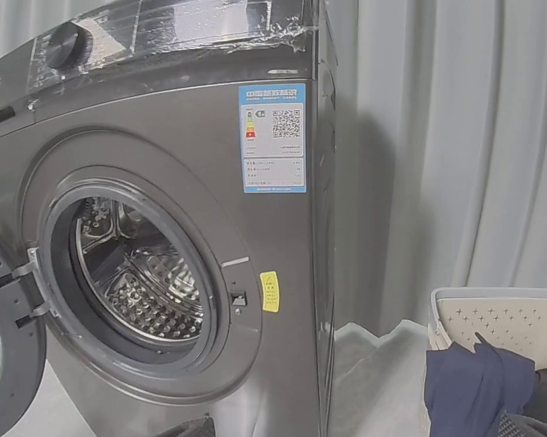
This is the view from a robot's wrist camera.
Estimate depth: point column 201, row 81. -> 31.1 centimetres.
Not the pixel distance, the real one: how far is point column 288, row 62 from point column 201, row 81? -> 9.1 centimetres.
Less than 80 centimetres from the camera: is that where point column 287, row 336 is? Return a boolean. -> True
